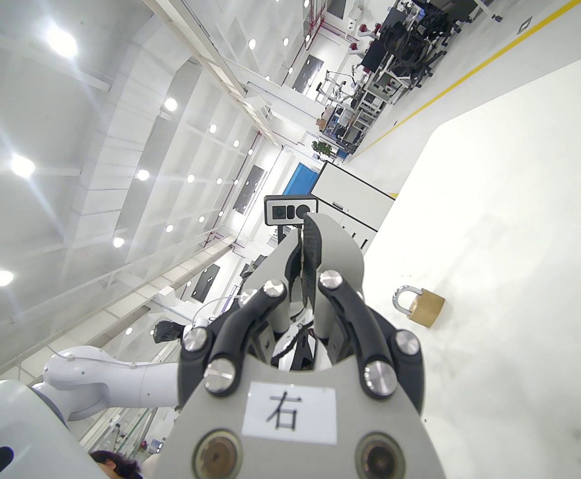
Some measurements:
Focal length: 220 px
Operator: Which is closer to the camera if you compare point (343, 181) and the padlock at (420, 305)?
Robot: The padlock at (420, 305).
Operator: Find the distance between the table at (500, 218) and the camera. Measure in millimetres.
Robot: 242 mm.
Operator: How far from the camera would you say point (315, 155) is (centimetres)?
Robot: 635.5 cm.
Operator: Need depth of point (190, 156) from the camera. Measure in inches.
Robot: 175.0 in.
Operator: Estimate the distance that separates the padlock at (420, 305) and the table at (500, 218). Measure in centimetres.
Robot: 13.9 cm.
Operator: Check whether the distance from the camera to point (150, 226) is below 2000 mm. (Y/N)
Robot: N.
